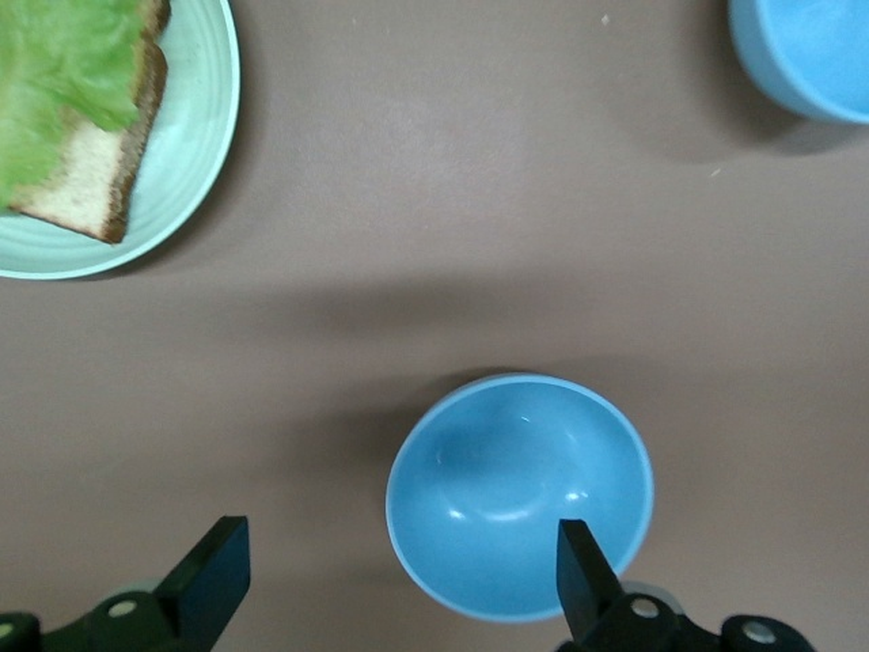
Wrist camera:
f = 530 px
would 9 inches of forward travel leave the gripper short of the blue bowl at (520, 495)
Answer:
no
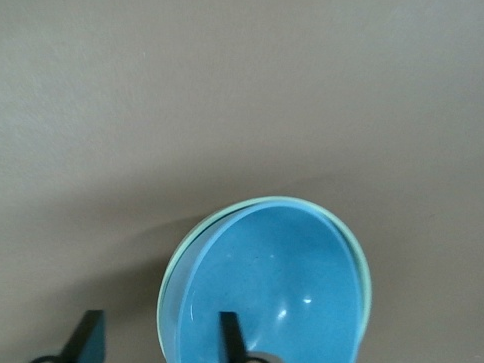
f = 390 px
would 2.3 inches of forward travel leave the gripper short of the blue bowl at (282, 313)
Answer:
yes
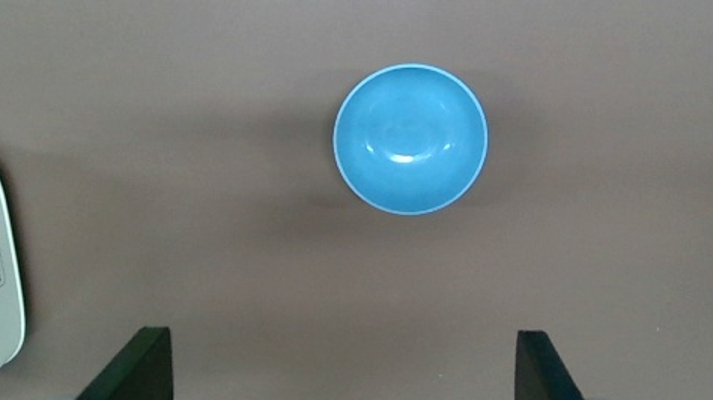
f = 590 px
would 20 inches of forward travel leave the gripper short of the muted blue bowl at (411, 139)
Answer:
no
